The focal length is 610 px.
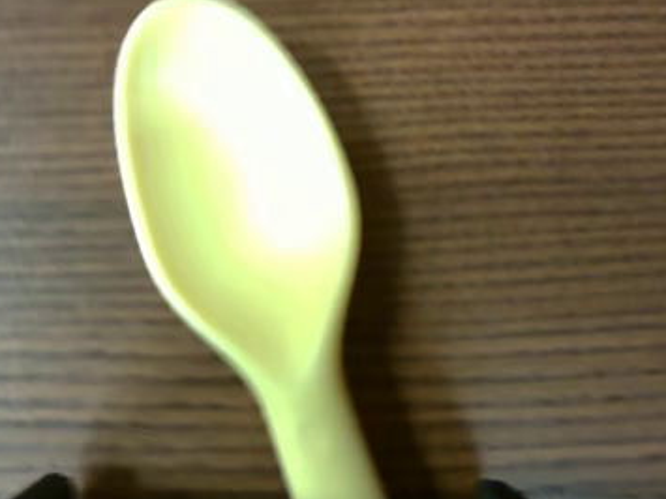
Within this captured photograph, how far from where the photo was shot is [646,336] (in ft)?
0.338

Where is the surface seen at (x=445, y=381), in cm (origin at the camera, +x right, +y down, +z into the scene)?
(1.8, 2.1, 10.0)

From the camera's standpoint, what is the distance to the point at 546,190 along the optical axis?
0.337 ft

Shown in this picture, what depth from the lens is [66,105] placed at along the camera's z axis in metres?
0.097

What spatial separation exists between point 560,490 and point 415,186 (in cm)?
5.5

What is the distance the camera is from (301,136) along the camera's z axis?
3.45 inches

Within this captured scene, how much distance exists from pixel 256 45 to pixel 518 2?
0.046 metres

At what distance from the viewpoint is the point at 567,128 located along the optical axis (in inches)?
4.07

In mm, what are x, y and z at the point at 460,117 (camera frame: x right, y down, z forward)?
(20, -21, 102)

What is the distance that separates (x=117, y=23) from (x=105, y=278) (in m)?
0.042

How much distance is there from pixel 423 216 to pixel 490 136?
0.017 m

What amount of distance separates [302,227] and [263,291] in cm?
1.1

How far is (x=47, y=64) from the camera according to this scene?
3.80 inches

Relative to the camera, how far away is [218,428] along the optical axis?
0.315 ft

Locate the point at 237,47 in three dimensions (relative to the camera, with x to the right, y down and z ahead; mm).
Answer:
(-14, -28, 87)

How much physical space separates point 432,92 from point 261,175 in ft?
0.108

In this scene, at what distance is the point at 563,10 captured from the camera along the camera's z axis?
104 mm

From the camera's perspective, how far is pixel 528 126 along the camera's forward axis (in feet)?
0.338
